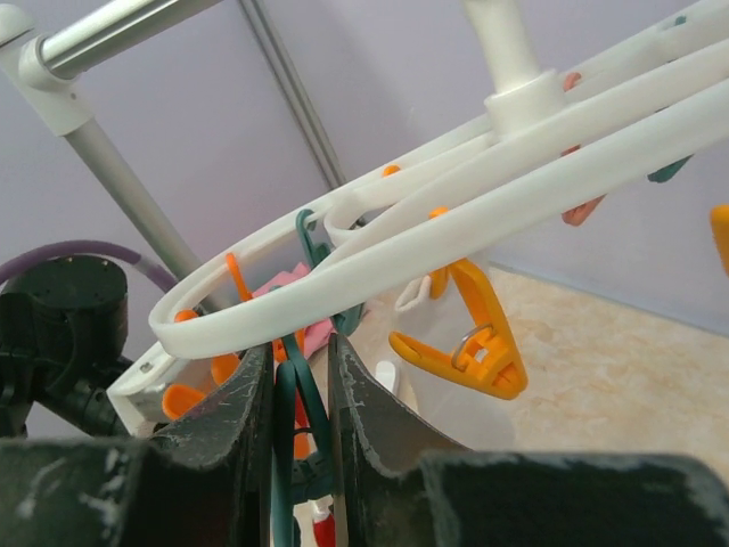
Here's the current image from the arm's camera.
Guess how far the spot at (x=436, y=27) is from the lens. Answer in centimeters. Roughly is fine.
About 60 centimeters from the camera.
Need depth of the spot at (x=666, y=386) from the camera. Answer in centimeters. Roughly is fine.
I'd say 56 centimeters.
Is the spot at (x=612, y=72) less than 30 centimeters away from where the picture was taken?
yes
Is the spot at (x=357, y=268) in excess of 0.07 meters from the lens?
yes
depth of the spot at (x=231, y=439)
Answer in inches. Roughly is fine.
It's about 3 inches away.
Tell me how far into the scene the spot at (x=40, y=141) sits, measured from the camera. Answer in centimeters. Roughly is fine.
Its depth is about 66 centimeters.
